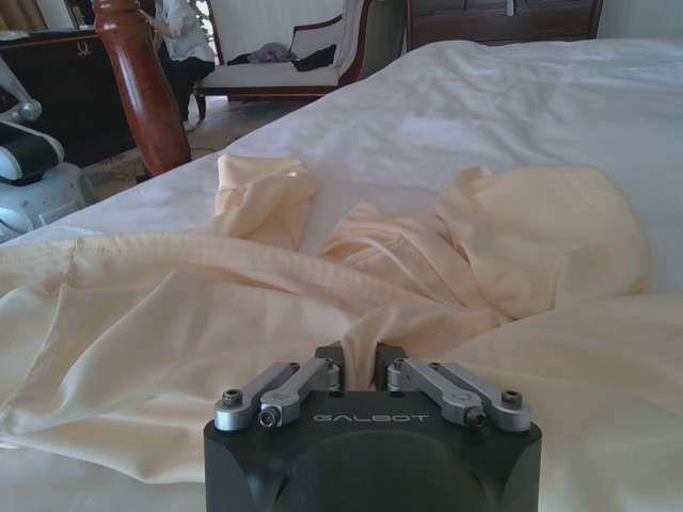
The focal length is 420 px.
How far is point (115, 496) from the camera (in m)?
0.218
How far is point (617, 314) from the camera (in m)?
0.240
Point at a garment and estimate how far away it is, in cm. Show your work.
Location: (188, 43)
Edge pixels: (163, 38), (200, 26)
Apparent size = √((200 - 163)² + (38 - 26)²) = 39 px
Physical size ≈ 31.5 cm
Distance = focal length × physical size / apparent size = 420 × 31.5 / 39 = 339.2 cm
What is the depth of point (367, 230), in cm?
36.1
